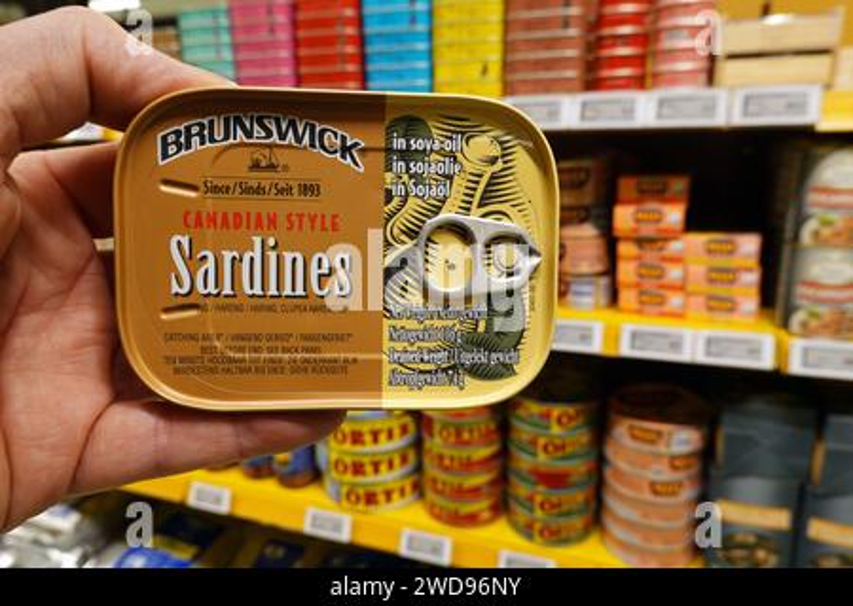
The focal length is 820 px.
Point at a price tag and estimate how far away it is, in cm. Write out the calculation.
Position in the image: (778, 106)
Edges: (734, 108), (821, 103)
Size in the image = √((821 − 734)² + (108 − 103)²) = 87 px
Actual size ≈ 7.0 cm
Depth = focal length × actual size ÷ size in the image = 820 × 7.0 ÷ 87 = 66.0 cm
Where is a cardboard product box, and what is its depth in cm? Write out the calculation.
Position in the image: (774, 71)
Edges: (715, 72), (833, 67)
Size in the image = √((833 − 715)² + (72 − 67)²) = 118 px
Actual size ≈ 9.7 cm
Depth = focal length × actual size ÷ size in the image = 820 × 9.7 ÷ 118 = 67.4 cm
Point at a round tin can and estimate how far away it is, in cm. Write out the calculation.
Position in the image: (658, 419)
Edges: (611, 411), (706, 427)
Size in the image = √((706 − 611)² + (427 − 411)²) = 96 px
Actual size ≈ 9.0 cm
Depth = focal length × actual size ÷ size in the image = 820 × 9.0 ÷ 96 = 76.9 cm
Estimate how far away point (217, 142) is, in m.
0.489
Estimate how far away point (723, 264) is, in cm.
74.1
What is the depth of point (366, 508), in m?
0.848
